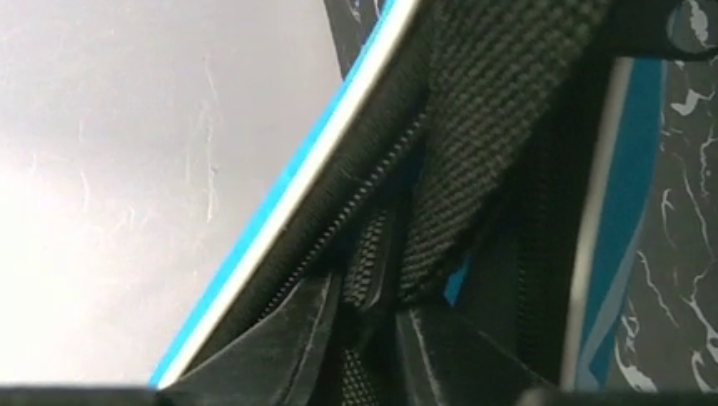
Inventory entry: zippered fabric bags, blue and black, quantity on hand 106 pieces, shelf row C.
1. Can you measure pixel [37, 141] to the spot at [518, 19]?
630 mm
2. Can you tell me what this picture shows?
A close-up of a black and blue fabric bag with pale piping, zippers and black webbing, with dark gripper fingers at the bottom, a shiny silvery surface on the left and a dark marbled surface on the right.
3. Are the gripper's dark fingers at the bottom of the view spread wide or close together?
Close together, nearly closed
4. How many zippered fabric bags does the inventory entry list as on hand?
The entry lists 106 pieces on hand.
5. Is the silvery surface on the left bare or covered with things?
Mostly bare, with some scratches
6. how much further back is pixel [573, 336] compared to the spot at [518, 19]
23 mm
